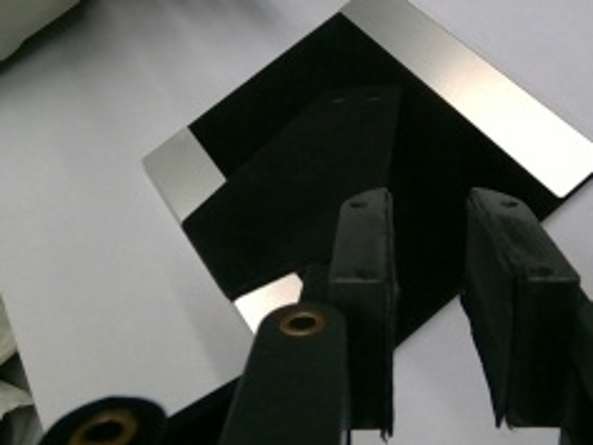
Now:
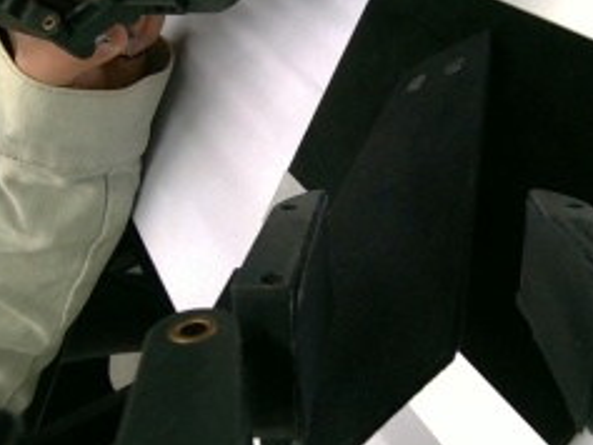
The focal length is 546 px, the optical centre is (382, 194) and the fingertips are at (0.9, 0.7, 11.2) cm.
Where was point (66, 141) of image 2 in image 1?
out of view
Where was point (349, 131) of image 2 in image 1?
[260, 114]
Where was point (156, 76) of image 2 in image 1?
out of view
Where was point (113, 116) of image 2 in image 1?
[10, 8]
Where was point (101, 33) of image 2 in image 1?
out of view
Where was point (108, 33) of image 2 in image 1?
out of view
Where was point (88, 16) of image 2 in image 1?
out of view
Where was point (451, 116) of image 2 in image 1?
[369, 123]
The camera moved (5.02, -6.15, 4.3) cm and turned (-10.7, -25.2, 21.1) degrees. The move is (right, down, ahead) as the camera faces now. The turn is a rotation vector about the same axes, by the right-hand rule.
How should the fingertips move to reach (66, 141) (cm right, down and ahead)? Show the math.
In image 1: out of view, so can't triangulate
Depth by eye ≈ 29.6 cm
Right of the camera ≈ -17.3 cm
Down from the camera ≈ -2.9 cm
Offset = (right, down, depth) - fingertips = (-17.3, -2.9, 29.6) - (0.9, 0.7, 11.2) = (-18.2, -3.6, 18.4) cm
Between the fingers? no
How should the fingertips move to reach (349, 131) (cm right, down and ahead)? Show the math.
In image 1: (260, 114)
Lens distortion: small
Corrected for the turn = (260, 114) rotated by (10.7, 25.2, -21.1) degrees = (458, 15)
Disparity in y = 15 - 131 = -116 px
Pixels from centre = 15 - 194 = -179 px
Depth = (focal length * move down - pixels from centre * move ahead) / disparity = (546 * (-6.15) - (-179) * 4.3) / (-116) = (-3357.9 - (-769.7)) / (-116) = -2588.2 / (-116) = 22.3 cm
Right of the camera = (x - centre x) * depth / focal length = (349 - 382) * 22.3 / 546 = -1.3 cm
Down from the camera = (y - centre y) * depth / focal length = (131 - 194) * 22.3 / 546 = -2.6 cm
Offset = (right, down, depth) - fingertips = (-1.3, -2.6, 22.3) - (0.9, 0.7, 11.2) = (-2.2, -3.3, 11.1) cm
Between the fingers? no
